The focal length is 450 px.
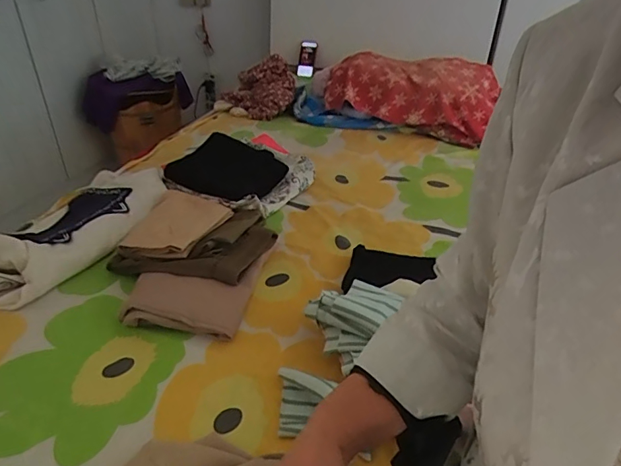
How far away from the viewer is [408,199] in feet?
3.82

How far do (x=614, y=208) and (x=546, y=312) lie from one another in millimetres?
61

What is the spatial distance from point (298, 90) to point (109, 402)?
1.36m

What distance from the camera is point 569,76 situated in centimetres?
22.9

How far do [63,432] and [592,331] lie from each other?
0.65 meters

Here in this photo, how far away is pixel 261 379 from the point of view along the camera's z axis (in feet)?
2.24

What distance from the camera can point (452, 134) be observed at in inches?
59.06

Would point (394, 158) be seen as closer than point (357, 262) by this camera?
No

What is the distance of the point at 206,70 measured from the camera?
250.5 centimetres

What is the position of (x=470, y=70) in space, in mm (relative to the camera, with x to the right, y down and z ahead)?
(538, -546, 1516)

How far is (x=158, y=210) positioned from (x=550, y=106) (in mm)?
860

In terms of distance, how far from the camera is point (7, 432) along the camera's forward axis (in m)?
0.59

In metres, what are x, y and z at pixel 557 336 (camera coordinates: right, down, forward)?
(0.123, 0.051, 0.225)

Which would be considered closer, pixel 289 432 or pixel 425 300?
pixel 425 300

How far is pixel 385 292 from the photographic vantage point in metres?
0.77

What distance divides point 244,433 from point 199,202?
57.0cm

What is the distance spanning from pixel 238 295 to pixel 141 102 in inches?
62.09

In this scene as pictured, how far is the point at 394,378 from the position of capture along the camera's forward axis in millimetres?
366

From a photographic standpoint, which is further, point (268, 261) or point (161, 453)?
point (268, 261)

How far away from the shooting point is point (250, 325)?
2.545ft

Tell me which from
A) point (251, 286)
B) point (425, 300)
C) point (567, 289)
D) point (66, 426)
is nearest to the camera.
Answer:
point (567, 289)

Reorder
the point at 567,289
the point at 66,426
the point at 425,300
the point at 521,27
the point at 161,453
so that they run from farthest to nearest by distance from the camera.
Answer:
the point at 521,27 → the point at 66,426 → the point at 161,453 → the point at 425,300 → the point at 567,289

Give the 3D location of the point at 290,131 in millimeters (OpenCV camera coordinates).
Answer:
(-68, -346, 1536)
